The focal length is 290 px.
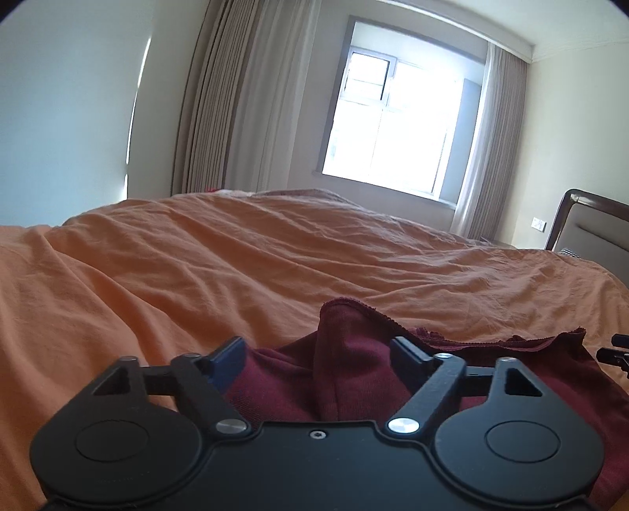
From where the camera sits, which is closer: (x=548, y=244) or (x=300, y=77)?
(x=548, y=244)

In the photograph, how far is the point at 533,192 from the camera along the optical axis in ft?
6.613

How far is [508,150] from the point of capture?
7.423 feet

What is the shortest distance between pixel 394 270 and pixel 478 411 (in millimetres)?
432

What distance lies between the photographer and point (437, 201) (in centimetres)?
269.8

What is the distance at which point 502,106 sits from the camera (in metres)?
2.104

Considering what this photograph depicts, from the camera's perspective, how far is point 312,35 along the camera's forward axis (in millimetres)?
2028

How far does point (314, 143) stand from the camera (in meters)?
2.485

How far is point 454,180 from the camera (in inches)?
116.53

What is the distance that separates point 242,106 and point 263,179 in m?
0.716

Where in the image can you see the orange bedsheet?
[236,267]

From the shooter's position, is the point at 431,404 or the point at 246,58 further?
the point at 246,58

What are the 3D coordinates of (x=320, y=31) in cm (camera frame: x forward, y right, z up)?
(204.3, 2.5, 220.8)

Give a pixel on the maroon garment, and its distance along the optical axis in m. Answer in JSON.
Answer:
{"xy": [354, 377], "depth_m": 0.209}

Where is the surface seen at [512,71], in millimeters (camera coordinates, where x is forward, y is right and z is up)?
(1944, 1942, 2006)

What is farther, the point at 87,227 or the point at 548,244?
the point at 548,244

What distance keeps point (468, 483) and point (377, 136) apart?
3.363 m

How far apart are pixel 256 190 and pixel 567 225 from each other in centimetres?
249.3

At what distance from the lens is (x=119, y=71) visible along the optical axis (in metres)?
1.207
